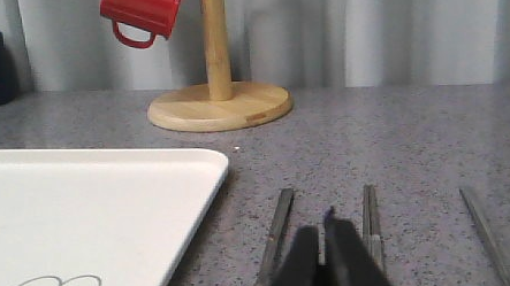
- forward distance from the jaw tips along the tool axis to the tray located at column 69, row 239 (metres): 0.204
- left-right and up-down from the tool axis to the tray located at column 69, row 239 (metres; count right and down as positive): (-0.157, 0.128)
